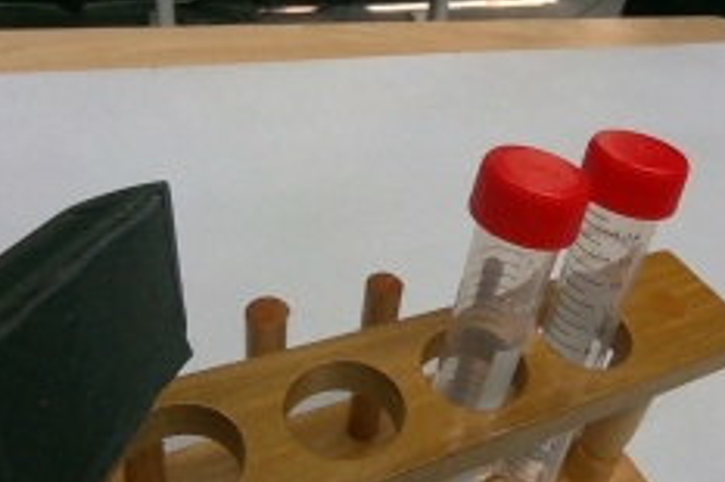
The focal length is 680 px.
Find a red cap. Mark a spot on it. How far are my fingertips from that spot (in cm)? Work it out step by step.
Where the fingertips would meet: pixel (506, 229), depth ~ 11.4 cm
Red cap: pixel (533, 191), depth ~ 11.5 cm
Forward = object depth - fingertip depth = 11.5 - 11.4 = 0.1 cm
Right of the fingertips ~ 0.5 cm
Down from the fingertips ~ -0.6 cm
Straight-line distance = sqrt(forward**2 + right**2 + down**2) = sqrt(0.1**2 + 0.5**2 + (-0.6)**2) = 0.8 cm
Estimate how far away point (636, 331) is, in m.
0.161
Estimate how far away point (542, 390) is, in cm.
14.1
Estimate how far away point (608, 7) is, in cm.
251.8
